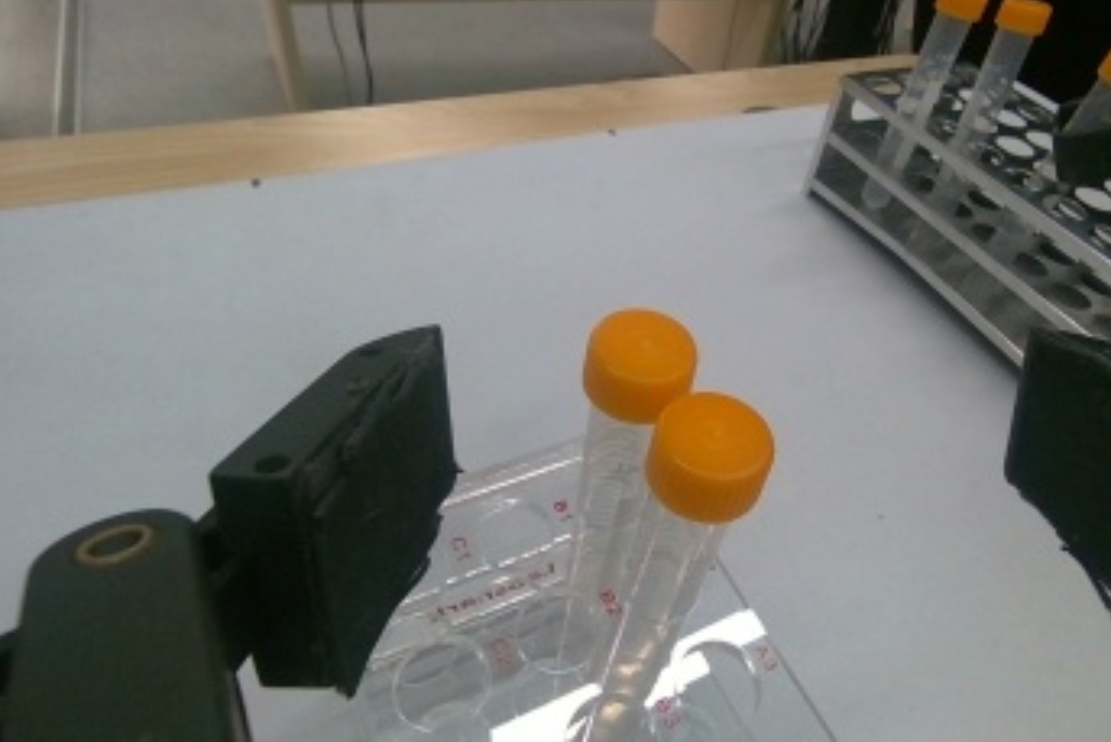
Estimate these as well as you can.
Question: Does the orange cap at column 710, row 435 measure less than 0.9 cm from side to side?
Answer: No

